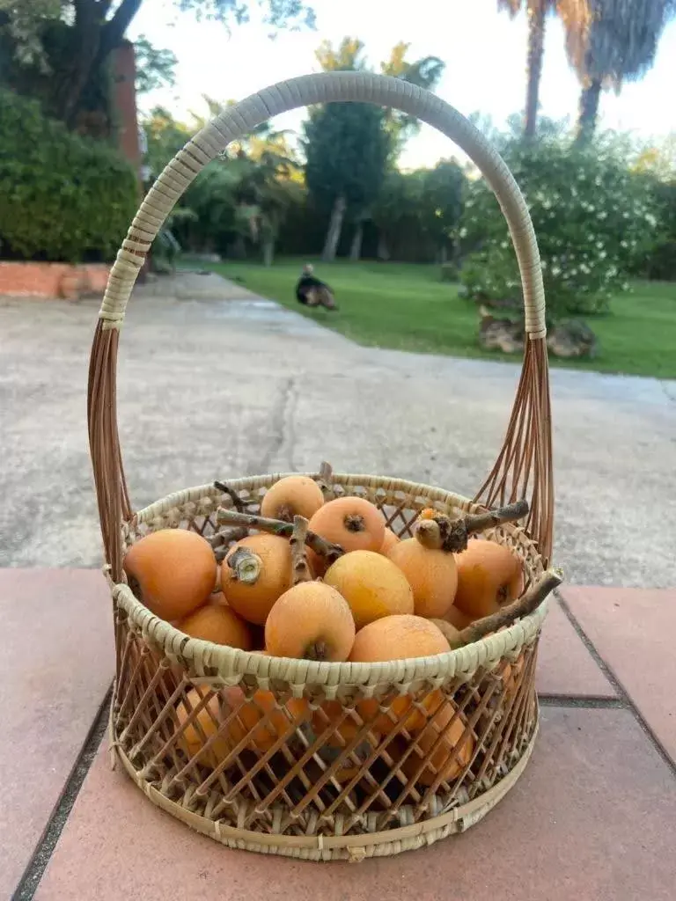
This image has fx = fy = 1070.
The basket handle seen at 178,177 — depth in cm? Return JSON. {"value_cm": 52.2}
How far is the woven basket seen at 326,743 from me, looking through this camera in cm? Return JSON. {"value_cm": 50.7}
50 cm: is the basket handle seen at 178,177 wider than that? Return JSON. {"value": false}
For a 34 cm opening, is the woven basket seen at 326,743 narrow enough? Return JSON. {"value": true}
Give me the direct distance from the basket handle seen at 178,177 to the wicker basket base seen at 336,843. Answer in cm. Return JSON. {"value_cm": 32.8}
The woven basket seen at 326,743: how long in cm? Return JSON. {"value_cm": 38.2}
What's your best estimate of how long the basket rim seen at 326,671 is in cm? Return JSON. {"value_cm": 19.2}
